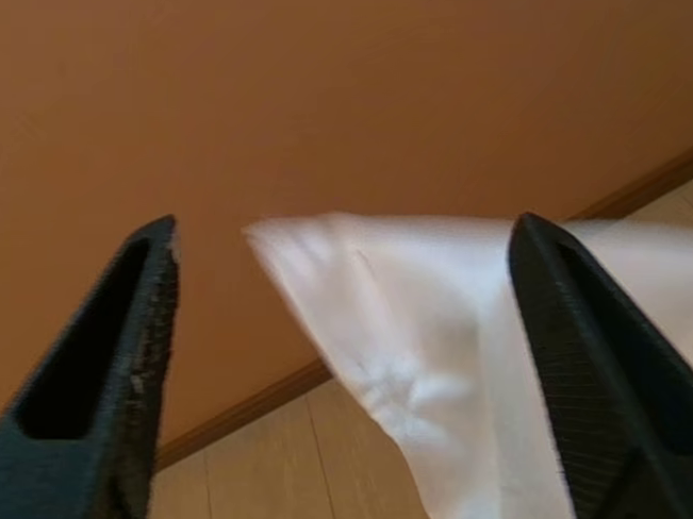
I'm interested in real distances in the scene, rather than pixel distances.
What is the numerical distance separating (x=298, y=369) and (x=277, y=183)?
34.0 cm

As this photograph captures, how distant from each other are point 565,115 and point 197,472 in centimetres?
73.3

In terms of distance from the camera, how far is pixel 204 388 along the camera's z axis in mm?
994

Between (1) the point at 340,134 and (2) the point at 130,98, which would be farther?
(1) the point at 340,134

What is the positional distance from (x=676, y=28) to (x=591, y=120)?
0.124 m

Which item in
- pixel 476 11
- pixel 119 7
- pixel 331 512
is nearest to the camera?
pixel 119 7

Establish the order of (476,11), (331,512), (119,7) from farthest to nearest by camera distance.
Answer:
(331,512) > (476,11) > (119,7)

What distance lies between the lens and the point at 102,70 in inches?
24.98

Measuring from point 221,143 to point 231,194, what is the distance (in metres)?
0.068

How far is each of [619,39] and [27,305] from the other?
28.65 inches

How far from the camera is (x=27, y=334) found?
835mm

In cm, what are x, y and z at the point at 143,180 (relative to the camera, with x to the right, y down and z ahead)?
(-21.5, -8.4, 72.5)

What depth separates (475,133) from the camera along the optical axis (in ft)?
2.618

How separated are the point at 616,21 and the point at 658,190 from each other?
274 mm

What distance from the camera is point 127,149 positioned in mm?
695

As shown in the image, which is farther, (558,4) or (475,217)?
(475,217)

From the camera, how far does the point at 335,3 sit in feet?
2.139

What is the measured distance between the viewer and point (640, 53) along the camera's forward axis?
0.774 meters

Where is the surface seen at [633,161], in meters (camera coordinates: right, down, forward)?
(0.350, -0.120, 0.881)

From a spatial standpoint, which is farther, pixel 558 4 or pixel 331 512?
pixel 331 512

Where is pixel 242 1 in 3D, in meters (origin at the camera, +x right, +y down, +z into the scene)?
(-0.094, -0.234, 0.627)

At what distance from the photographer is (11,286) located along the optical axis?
2.545 ft

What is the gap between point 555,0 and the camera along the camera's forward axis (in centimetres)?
71.0
